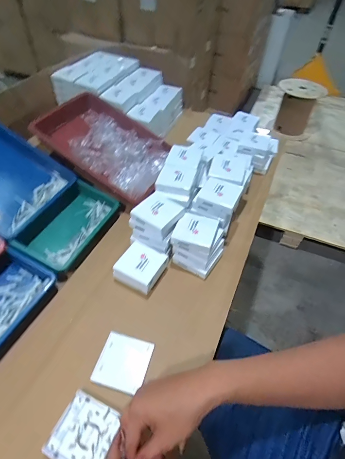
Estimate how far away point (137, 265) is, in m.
0.598
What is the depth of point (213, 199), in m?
0.657
